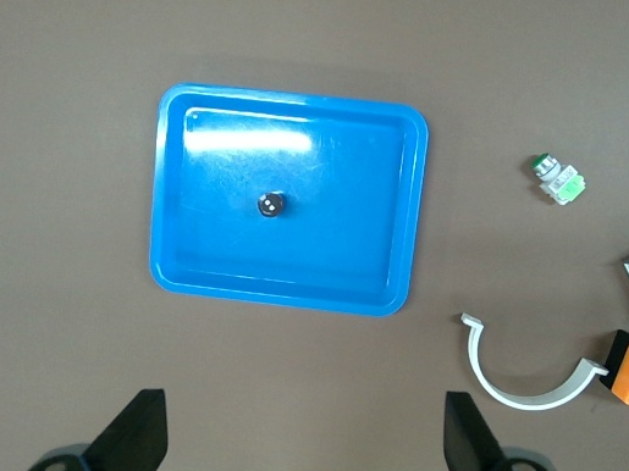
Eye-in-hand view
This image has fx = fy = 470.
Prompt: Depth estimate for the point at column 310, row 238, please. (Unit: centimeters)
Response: 62.4cm

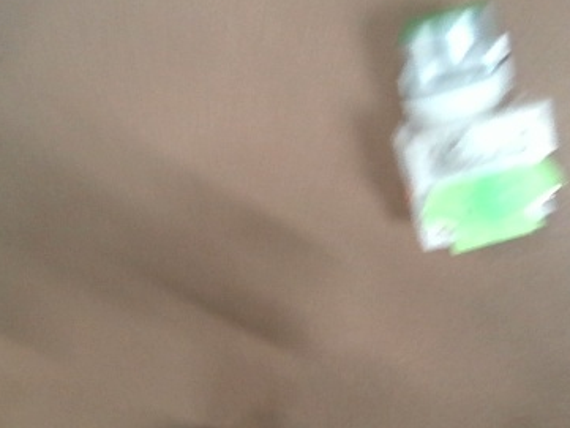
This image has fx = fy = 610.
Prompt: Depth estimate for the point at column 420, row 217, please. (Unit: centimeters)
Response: 17.3cm

